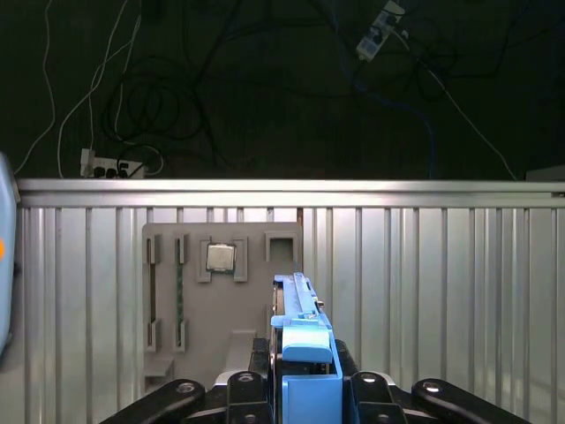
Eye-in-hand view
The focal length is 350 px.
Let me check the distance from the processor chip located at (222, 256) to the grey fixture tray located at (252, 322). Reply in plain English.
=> I get 10 cm.
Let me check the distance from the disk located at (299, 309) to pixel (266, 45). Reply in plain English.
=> I get 130 cm.
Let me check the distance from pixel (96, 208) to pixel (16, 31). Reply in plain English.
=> I get 129 cm.
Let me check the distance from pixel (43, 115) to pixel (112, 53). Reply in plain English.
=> I get 34 cm.
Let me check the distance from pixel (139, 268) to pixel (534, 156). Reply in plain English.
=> I get 148 cm.
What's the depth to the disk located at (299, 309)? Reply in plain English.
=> Roughly 17 cm from the viewpoint.
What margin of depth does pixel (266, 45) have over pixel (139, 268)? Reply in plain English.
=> Pixel (266, 45) sits 82 cm further back.
